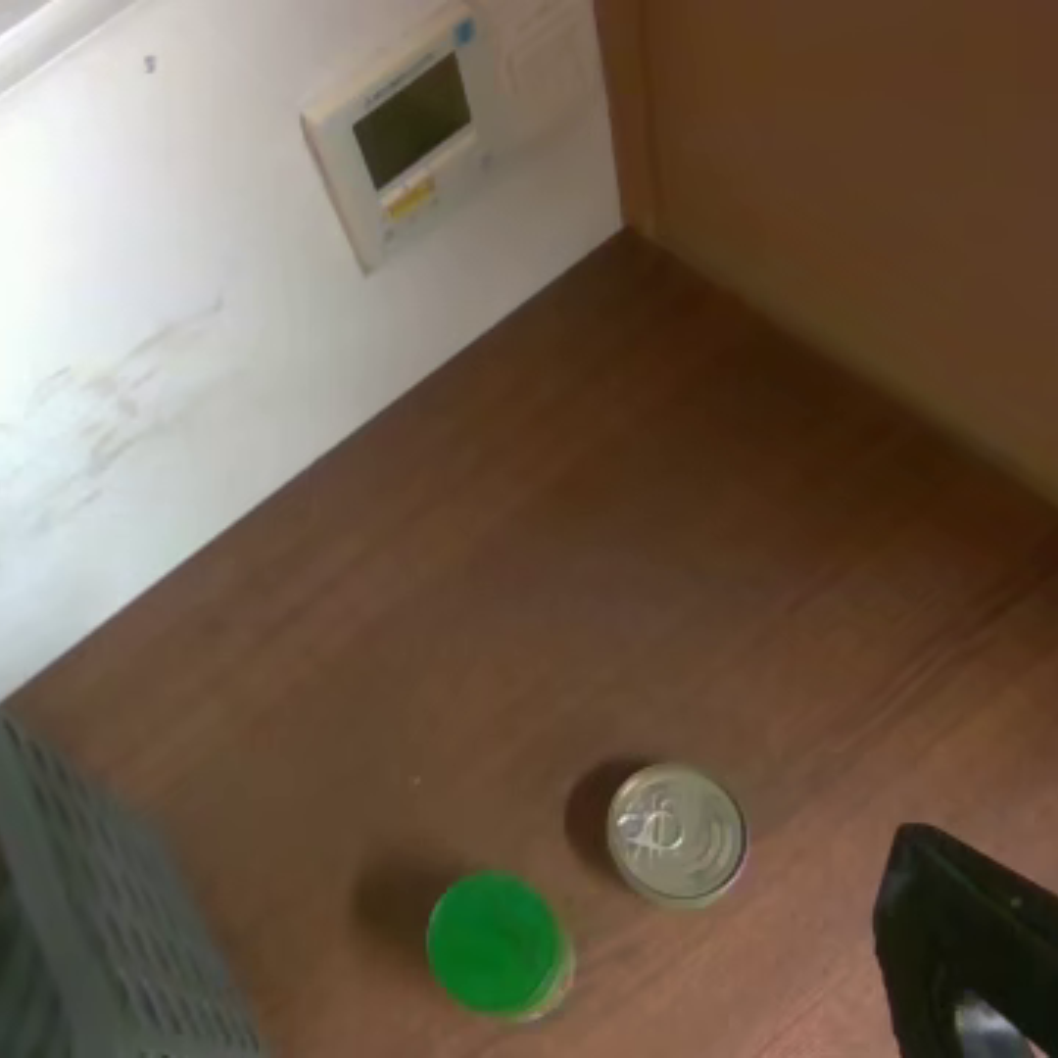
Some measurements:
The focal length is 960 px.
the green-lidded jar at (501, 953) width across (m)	0.078
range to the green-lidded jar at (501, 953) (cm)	47.1
